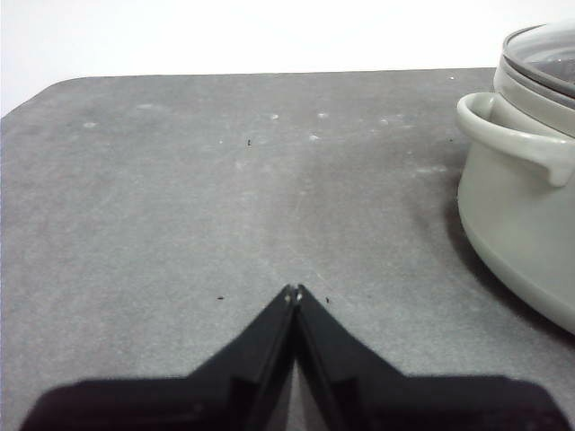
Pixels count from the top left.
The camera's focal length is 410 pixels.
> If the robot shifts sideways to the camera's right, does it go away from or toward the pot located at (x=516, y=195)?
Toward.
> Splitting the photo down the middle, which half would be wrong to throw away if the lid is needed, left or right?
Right.
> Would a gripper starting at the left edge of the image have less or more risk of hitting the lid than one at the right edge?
Less.
